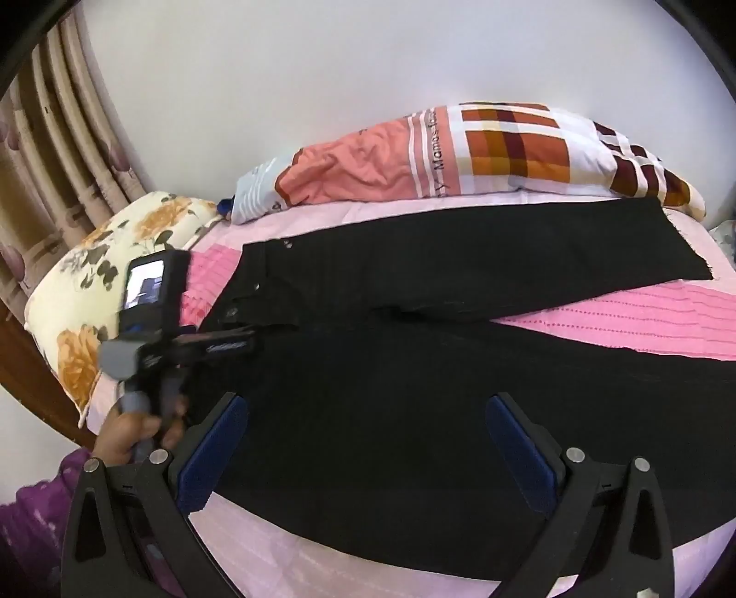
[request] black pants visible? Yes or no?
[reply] Yes
